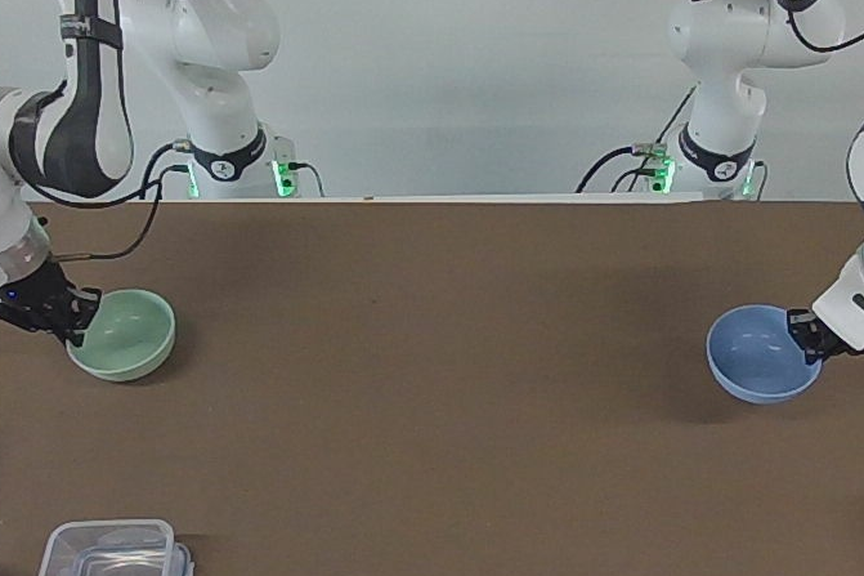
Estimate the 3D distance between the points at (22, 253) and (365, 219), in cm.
50.4
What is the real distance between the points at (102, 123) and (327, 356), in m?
0.403
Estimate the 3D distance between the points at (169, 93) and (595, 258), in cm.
68.5
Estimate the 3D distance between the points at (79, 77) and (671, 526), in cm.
80.6
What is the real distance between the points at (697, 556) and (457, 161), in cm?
132.9
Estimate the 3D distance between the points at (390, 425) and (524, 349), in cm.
21.3
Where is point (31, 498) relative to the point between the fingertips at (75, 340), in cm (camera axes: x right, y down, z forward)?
-0.8, 18.9, -8.8
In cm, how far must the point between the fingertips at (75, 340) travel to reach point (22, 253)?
21.8
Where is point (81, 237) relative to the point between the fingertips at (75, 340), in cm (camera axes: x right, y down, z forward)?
-6.9, -15.8, 15.6
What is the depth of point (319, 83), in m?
1.777
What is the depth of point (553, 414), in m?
1.026
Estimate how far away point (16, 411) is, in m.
1.012
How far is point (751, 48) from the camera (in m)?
1.132
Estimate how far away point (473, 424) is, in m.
1.014
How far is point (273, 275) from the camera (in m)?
1.154
